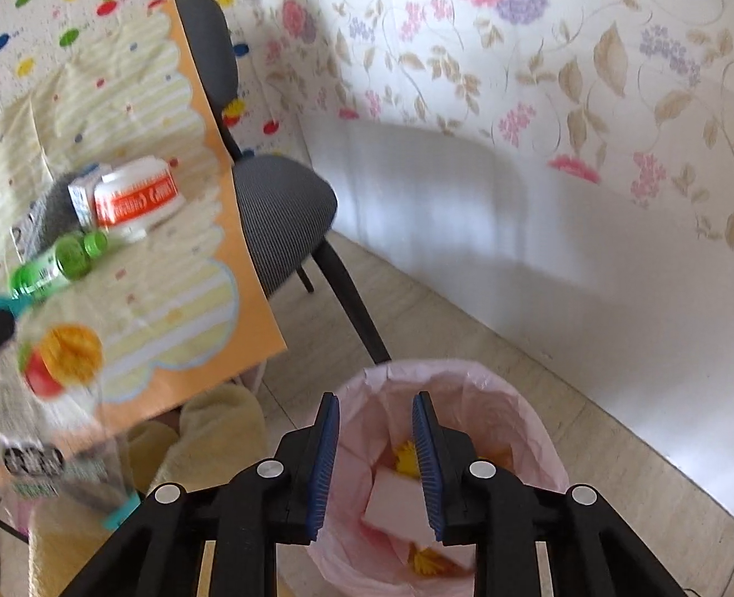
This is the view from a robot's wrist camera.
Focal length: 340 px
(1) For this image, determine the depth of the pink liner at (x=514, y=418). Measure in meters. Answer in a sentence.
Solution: It's about 0.318m away.
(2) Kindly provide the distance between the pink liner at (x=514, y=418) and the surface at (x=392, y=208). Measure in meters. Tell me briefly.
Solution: Around 0.569m, point to point.
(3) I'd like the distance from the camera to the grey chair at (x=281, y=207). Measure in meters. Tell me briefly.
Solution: Roughly 0.296m.
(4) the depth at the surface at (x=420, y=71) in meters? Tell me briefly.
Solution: About 0.457m.
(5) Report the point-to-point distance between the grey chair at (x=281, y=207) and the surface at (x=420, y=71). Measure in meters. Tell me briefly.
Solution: Estimated: 0.362m.
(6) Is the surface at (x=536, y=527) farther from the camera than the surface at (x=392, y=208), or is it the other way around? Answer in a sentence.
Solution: The surface at (x=392, y=208) is the farther one.
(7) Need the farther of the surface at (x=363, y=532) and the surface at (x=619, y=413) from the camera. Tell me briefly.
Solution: The surface at (x=619, y=413), I'd say.
